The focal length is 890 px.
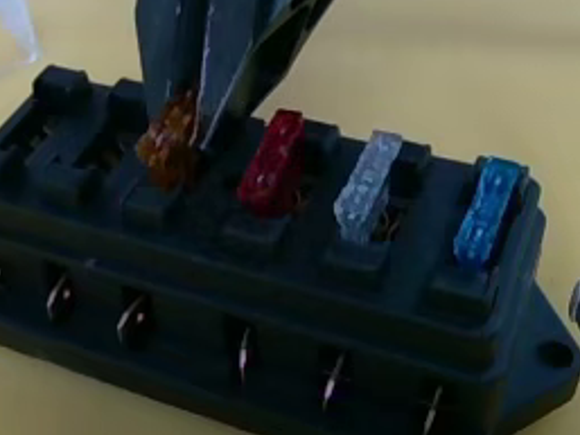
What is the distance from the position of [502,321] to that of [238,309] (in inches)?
1.58

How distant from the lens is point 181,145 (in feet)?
0.483

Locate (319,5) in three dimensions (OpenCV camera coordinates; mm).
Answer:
(5, -36, 155)

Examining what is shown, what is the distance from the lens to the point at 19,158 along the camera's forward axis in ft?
0.508

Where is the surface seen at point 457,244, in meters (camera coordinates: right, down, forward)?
(0.025, 0.004, 0.139)

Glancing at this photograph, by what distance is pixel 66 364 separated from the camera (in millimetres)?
162

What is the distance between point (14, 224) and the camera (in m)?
0.153

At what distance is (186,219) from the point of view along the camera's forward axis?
0.147 meters

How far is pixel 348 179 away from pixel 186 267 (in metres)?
0.030

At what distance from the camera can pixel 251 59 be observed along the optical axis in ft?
0.475

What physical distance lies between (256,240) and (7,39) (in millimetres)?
127

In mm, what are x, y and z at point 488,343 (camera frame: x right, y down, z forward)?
(29, 18, 133)

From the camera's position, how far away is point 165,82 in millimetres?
148

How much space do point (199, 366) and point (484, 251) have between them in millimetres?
52

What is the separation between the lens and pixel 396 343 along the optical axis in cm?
13.8

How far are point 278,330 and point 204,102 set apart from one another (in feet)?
0.128

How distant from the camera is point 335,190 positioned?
0.495 ft

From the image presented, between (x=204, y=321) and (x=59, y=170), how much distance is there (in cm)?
3.6
